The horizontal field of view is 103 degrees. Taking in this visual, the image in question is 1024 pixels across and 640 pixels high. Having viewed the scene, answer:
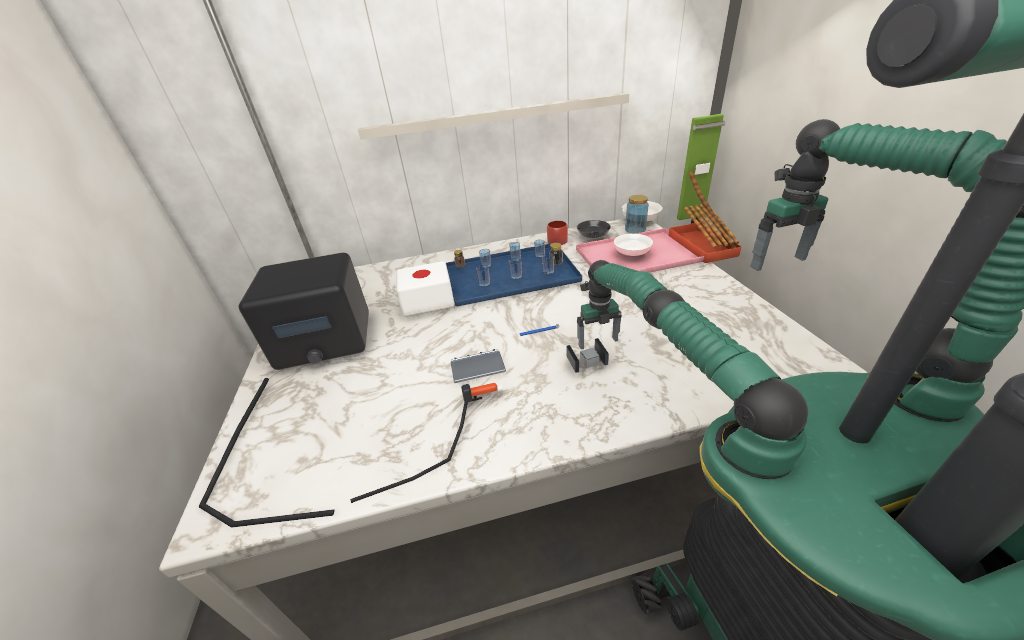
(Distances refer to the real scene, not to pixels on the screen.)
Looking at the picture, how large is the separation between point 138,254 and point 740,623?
8.306 feet

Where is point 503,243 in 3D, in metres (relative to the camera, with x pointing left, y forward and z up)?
(0.046, 2.243, 0.417)

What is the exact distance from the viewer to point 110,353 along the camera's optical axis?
1506 millimetres

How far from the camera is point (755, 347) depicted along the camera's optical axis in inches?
55.14

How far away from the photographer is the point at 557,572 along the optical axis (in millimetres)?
1664

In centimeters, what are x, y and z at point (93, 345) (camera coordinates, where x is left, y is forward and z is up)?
(146.7, 144.2, -8.9)

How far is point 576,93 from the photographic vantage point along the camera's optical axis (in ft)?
6.97

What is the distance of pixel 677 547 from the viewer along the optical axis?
67.03 inches

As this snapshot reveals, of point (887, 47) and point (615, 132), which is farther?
point (615, 132)

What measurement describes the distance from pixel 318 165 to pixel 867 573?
2.34 m

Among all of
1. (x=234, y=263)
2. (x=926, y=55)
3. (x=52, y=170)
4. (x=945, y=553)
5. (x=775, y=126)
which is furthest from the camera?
(x=234, y=263)

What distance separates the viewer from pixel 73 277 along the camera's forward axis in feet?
4.66

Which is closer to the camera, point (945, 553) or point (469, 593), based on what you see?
point (945, 553)

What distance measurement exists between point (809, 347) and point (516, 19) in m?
1.84

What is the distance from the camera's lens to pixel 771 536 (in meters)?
0.67

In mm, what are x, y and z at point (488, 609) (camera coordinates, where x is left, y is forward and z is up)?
(88, 1535, -1080)

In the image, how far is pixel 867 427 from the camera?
0.74 meters

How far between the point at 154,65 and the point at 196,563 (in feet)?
6.28

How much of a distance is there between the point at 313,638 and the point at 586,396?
4.586ft

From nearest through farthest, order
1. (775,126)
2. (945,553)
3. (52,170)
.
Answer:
1. (945,553)
2. (52,170)
3. (775,126)

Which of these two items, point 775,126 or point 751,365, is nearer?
point 751,365

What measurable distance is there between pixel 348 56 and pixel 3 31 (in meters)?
1.08

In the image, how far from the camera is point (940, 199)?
57.42 inches
